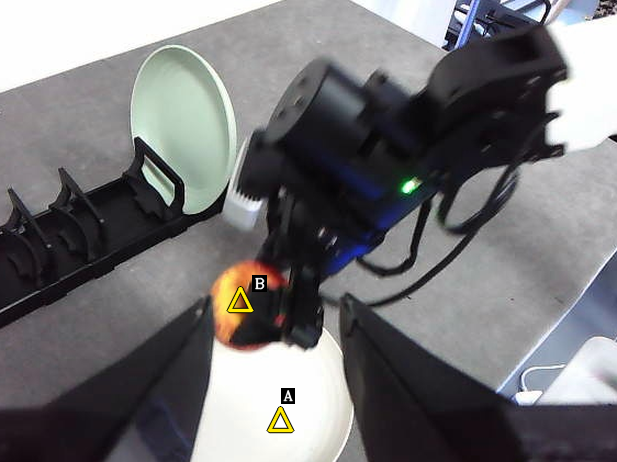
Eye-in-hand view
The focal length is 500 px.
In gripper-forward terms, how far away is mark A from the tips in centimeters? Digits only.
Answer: 26.4
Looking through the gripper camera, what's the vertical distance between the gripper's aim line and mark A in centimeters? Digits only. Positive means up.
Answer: -28.4
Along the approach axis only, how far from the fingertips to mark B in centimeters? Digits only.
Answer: 19.4
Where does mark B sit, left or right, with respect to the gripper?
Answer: left
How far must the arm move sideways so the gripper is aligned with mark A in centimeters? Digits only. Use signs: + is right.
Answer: 0.3
